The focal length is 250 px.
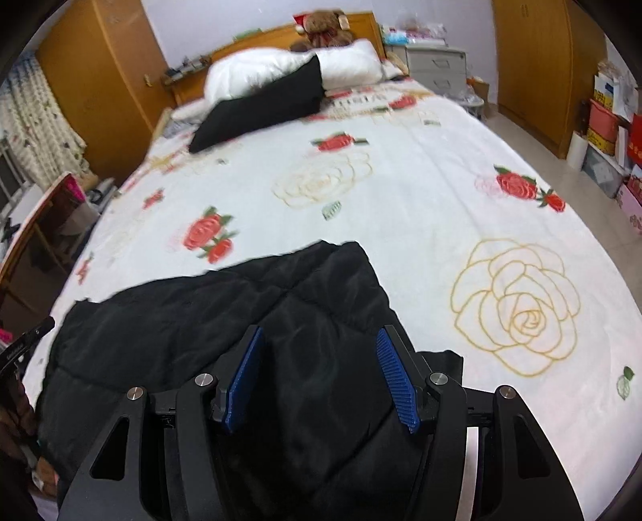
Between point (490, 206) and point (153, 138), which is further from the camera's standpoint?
point (153, 138)

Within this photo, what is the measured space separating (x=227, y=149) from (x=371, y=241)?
616 millimetres

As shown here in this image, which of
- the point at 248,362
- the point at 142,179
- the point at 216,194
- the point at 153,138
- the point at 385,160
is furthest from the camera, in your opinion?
the point at 153,138

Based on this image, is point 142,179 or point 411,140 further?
point 142,179

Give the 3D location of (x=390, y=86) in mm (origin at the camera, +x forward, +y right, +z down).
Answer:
(783, 295, -751)

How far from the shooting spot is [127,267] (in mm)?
432

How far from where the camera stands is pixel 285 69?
0.776 meters

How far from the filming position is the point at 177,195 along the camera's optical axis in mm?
576

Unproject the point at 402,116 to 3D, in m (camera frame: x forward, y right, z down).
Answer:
(0.558, 0.228, -0.418)

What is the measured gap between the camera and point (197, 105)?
42.27 inches

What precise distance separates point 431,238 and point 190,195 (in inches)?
21.68

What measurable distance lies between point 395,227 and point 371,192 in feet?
0.295

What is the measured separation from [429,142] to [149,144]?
1.516 metres

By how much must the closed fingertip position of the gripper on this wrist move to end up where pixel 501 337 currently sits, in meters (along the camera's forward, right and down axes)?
(0.051, 0.171, 0.028)

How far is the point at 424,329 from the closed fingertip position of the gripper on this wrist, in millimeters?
132

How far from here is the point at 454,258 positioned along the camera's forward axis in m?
0.260

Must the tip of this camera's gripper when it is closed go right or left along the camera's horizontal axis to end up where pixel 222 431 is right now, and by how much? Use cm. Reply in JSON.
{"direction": "left", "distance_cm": 2.9}

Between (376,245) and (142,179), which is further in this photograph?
(142,179)

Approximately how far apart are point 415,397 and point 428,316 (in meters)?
0.176

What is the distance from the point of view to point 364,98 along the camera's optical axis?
2.381 ft

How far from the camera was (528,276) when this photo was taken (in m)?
0.211

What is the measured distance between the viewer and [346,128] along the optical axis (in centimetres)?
56.9

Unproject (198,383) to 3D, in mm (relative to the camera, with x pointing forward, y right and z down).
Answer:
(68, -40, 38)

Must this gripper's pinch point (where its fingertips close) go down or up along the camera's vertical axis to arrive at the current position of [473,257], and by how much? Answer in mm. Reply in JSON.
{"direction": "up", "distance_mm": 50}

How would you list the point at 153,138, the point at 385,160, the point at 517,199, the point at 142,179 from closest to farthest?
the point at 517,199
the point at 385,160
the point at 142,179
the point at 153,138

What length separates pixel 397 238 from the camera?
0.300m

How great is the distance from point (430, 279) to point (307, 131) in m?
0.559
